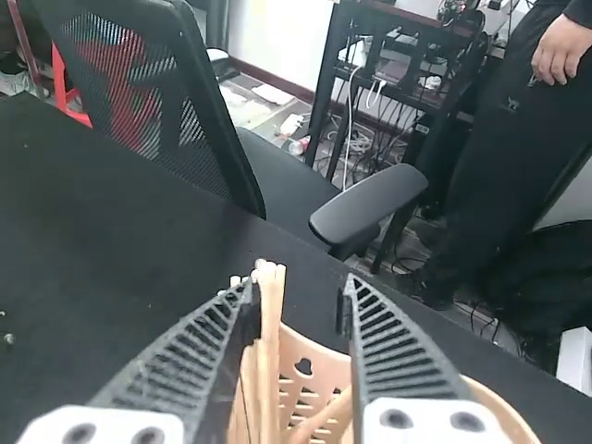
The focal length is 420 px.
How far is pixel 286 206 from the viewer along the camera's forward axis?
75.7 centimetres

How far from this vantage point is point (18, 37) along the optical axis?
1.338 m

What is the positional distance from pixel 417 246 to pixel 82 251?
1136 millimetres

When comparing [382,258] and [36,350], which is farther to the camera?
[382,258]

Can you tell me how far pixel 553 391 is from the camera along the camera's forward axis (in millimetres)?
362

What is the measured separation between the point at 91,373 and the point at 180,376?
0.931 feet

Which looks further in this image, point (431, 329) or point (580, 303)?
point (580, 303)

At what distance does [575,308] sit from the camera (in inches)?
39.04

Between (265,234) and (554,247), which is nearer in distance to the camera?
(265,234)

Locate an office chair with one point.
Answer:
(140, 103)

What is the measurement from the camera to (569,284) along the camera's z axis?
998mm

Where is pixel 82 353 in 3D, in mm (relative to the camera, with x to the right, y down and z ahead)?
(-164, 109, 334)

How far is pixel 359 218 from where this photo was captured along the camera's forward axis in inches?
21.12

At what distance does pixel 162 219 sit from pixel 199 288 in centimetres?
9.4

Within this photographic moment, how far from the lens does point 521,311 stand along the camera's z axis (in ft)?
3.679

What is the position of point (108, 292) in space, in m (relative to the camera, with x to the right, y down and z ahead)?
(-0.161, 0.068, 0.372)

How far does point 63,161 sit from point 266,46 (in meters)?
1.609

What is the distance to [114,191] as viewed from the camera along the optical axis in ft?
1.503
